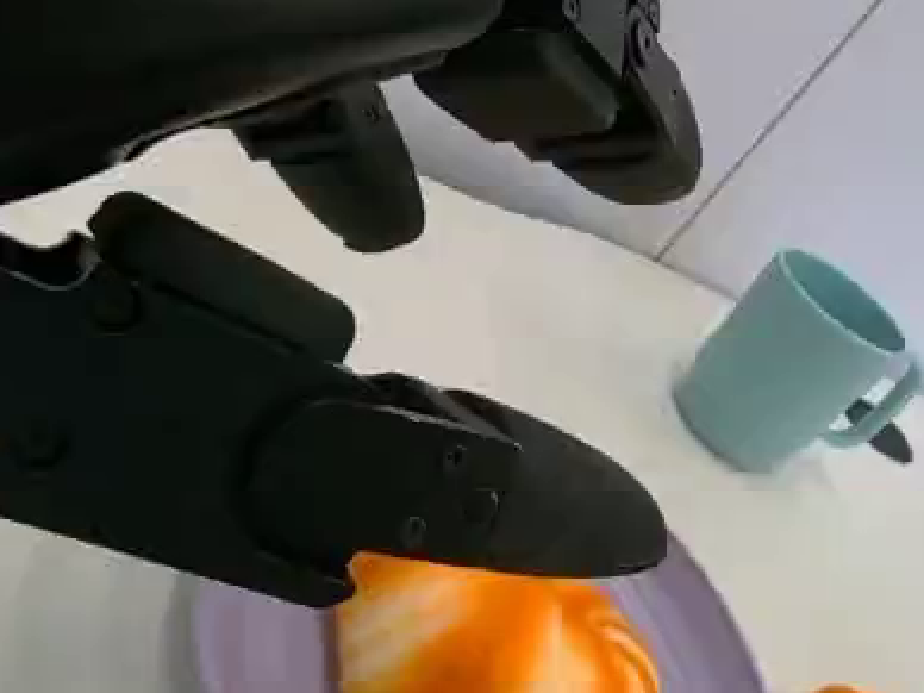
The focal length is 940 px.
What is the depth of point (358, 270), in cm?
43.3
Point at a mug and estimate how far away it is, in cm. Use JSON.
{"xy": [803, 344], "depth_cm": 43.6}
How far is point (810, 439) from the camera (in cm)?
47.4
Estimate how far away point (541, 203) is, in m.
0.581
